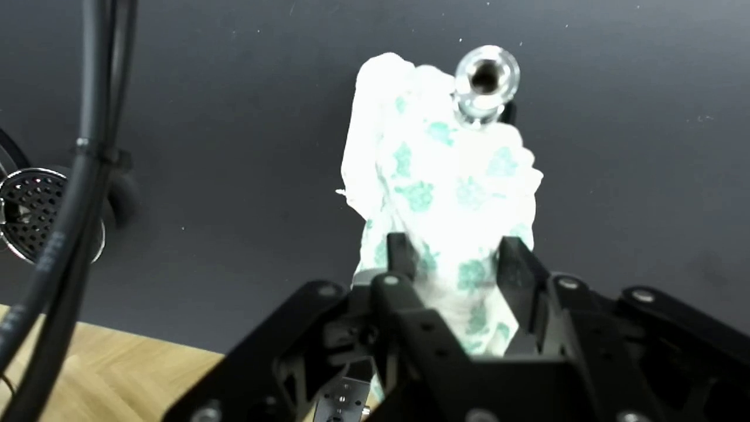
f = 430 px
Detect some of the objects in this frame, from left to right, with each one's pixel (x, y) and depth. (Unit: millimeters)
1. round perforated metal object: [30, 198]; 343 mm
2. shiny metal cylinder: [487, 78]; 112 mm

